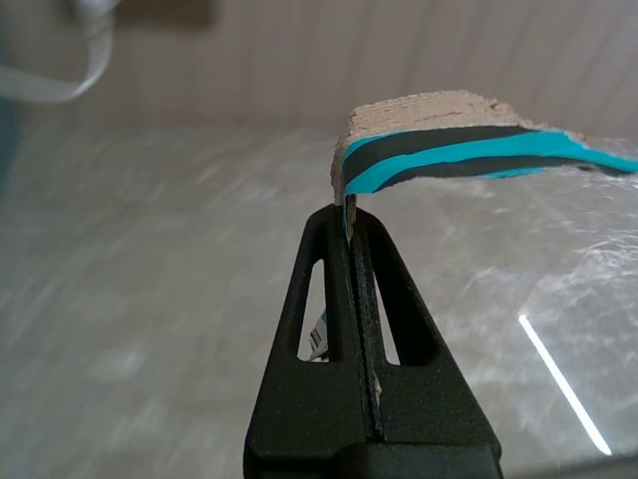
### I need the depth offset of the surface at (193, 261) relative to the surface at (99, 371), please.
11.9 centimetres.

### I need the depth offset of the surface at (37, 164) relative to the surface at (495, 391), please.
12.6 centimetres.

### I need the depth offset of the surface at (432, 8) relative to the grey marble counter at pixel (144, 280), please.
12.3 centimetres.

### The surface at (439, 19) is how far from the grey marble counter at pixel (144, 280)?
50.1 centimetres.

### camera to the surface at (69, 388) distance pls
38.4 centimetres.

